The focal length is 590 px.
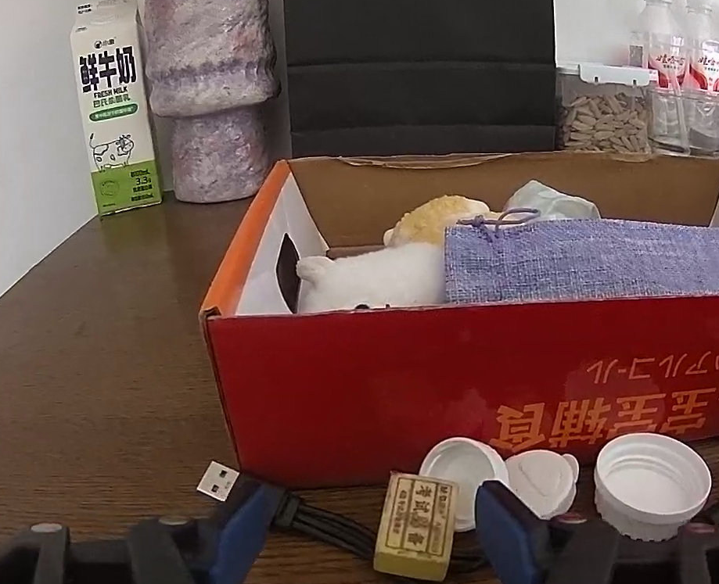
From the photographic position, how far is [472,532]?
0.565ft

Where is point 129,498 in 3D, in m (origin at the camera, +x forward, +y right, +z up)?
(0.202, -0.089, -0.078)

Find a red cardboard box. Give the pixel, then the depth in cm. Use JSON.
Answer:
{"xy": [534, 366], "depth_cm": 17.5}

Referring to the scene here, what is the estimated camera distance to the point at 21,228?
2.318ft

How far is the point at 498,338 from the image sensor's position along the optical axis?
0.171 m

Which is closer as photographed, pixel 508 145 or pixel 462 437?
pixel 462 437

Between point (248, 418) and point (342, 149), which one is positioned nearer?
point (248, 418)

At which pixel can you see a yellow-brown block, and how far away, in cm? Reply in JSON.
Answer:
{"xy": [418, 524], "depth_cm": 16.0}

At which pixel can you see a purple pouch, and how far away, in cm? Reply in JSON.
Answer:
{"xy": [589, 260], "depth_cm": 23.6}

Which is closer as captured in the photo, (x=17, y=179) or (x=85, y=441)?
(x=85, y=441)

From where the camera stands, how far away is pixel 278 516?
17.8cm

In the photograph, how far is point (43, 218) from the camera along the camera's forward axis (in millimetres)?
701

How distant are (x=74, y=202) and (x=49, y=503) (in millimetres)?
589

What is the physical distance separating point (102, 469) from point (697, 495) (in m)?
0.226

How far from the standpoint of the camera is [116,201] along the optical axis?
1.934 feet

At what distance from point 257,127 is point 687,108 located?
446 millimetres

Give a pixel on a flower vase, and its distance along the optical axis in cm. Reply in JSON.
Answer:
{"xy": [210, 84], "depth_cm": 51.9}

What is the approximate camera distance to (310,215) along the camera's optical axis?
0.391 m

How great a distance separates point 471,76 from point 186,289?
0.333m

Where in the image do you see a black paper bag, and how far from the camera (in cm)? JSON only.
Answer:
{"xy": [417, 14], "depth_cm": 50.6}

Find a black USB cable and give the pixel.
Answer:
[300,514]

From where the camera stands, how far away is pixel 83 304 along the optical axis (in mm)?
376

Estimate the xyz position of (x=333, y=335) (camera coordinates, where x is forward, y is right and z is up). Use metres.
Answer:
(0.170, -0.008, -0.013)
